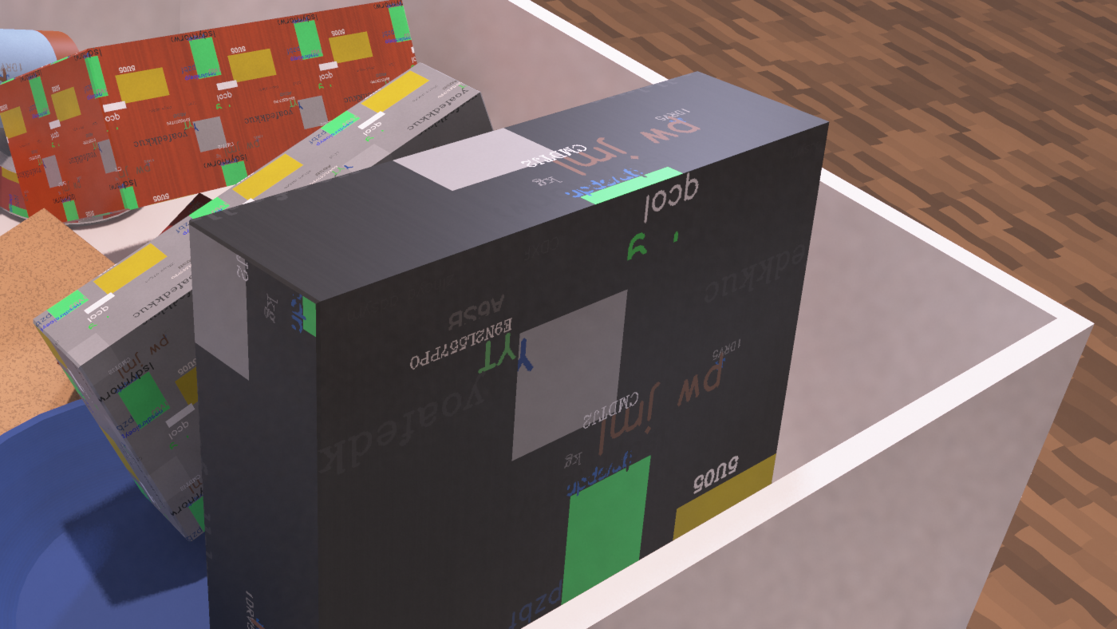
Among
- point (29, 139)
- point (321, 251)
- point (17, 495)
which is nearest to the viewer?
point (321, 251)

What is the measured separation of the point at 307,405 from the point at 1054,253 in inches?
87.80

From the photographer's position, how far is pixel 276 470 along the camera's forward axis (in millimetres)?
425

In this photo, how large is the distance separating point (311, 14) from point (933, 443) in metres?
0.352

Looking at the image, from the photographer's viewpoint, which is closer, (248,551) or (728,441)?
(248,551)

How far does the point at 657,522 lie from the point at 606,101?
146mm

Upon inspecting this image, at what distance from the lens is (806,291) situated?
652 mm

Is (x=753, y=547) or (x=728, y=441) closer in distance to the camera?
(x=753, y=547)

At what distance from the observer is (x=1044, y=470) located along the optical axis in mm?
1978

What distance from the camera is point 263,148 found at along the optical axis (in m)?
0.683

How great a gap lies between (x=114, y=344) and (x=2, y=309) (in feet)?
0.502

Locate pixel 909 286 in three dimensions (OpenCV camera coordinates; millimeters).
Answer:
(139, -11, 612)

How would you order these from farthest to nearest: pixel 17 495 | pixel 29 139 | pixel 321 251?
pixel 29 139 > pixel 17 495 > pixel 321 251

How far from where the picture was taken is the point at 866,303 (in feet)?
2.068

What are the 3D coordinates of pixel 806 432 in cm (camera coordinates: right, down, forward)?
(10.8, 5.1, 67.6)

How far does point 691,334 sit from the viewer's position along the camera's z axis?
509mm

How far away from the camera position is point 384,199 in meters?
0.440

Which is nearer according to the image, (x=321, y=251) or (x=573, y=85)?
(x=321, y=251)

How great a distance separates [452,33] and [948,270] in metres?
0.292

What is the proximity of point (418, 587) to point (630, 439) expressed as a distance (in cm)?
9.1

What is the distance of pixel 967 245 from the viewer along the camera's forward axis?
2.438 meters

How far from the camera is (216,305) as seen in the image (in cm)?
42.2

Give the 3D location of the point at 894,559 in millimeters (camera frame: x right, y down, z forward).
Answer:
(118, 86, 546)
